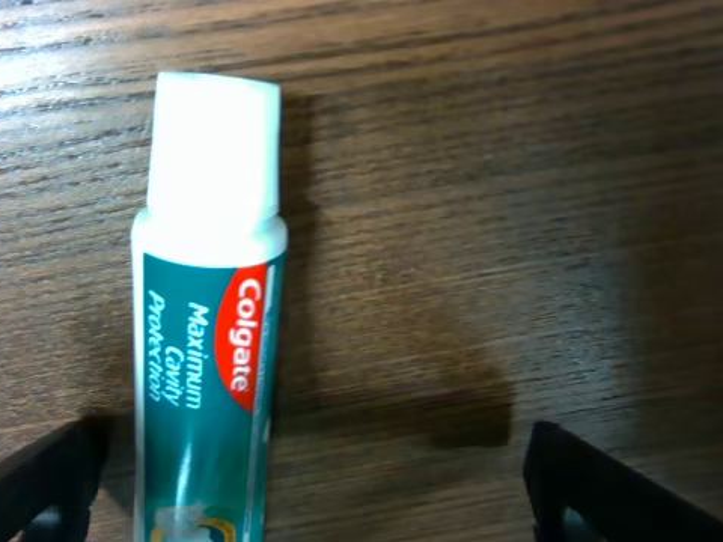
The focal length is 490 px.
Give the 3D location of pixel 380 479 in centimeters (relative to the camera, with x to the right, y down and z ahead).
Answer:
(0.4, 4.4, 10.4)

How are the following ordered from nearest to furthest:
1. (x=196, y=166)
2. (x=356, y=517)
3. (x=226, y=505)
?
(x=196, y=166) < (x=226, y=505) < (x=356, y=517)

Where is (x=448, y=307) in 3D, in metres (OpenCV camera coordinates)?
(0.016, 0.007, 0.092)

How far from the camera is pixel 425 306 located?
9.1 cm

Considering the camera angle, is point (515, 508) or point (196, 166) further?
point (515, 508)

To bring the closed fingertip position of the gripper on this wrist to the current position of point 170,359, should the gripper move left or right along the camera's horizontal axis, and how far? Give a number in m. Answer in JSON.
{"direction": "left", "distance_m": 0.017}

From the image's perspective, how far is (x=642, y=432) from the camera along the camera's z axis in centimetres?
10.8

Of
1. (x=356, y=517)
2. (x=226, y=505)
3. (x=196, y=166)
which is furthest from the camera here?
(x=356, y=517)

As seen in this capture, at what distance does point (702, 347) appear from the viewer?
4.03 inches

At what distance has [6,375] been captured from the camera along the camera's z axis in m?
0.085

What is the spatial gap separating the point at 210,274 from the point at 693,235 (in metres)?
0.086

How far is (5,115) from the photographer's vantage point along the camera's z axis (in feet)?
0.232

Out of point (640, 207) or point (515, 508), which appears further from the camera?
point (515, 508)

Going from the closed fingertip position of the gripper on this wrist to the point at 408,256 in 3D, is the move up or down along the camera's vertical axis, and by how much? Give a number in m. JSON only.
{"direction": "up", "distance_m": 0.036}

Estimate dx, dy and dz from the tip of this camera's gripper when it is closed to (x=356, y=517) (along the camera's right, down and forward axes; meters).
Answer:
(0.009, 0.020, 0.012)

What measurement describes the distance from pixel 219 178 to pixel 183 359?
0.084 ft

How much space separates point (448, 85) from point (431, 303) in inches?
1.48

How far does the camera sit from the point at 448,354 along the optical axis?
9.5 centimetres

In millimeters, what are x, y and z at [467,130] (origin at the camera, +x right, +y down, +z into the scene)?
(17, -23, 81)

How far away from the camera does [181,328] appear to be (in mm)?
65

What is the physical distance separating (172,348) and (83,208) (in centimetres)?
3.1

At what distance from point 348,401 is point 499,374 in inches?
1.18

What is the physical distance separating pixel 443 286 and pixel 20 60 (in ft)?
0.255

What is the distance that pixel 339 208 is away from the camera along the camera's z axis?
0.083 m

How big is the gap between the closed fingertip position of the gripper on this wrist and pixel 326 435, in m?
0.005

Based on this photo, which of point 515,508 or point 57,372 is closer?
point 57,372

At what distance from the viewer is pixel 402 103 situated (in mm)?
79
